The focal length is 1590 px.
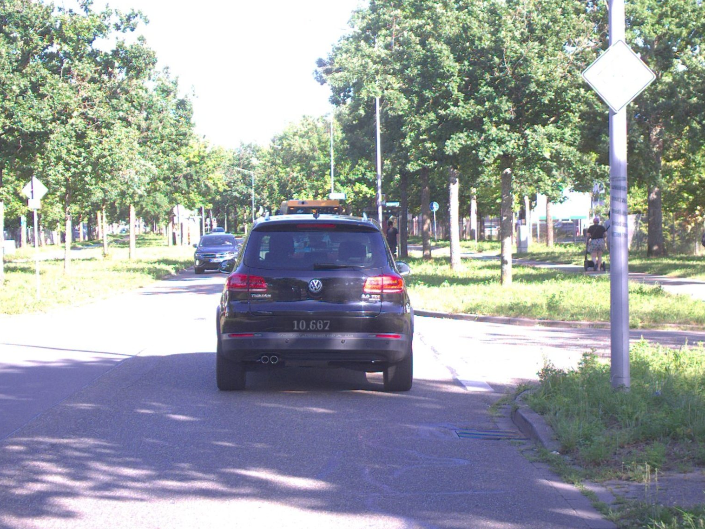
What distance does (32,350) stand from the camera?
20792mm

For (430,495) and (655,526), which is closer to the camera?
(655,526)

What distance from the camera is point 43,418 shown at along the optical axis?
42.9 feet

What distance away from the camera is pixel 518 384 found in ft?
52.4

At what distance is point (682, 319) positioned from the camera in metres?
25.8

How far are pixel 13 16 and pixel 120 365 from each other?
24.6 m

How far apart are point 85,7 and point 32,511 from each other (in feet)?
115

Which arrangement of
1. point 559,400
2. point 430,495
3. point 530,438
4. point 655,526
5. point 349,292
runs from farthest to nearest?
1. point 349,292
2. point 559,400
3. point 530,438
4. point 430,495
5. point 655,526

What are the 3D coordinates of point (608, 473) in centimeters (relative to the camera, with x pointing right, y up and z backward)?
(159, -129, -991)

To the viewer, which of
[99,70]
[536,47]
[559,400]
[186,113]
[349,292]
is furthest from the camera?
[186,113]

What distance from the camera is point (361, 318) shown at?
45.5 feet

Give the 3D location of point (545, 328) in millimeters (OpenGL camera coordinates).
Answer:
(3058, -1010, -25201)

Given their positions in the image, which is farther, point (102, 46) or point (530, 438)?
point (102, 46)

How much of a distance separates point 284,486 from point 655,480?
7.33 feet

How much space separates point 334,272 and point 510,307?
47.5 feet

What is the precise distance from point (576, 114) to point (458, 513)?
27410 mm

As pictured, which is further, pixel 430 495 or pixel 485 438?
pixel 485 438

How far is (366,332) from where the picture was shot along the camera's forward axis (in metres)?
13.9

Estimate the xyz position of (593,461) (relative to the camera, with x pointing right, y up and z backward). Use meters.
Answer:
(1.57, -1.28, -10.38)

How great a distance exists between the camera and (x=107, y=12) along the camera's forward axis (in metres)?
41.8

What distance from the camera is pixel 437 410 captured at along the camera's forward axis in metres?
13.6

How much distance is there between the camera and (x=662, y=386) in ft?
43.6

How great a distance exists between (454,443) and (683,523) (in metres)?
3.70
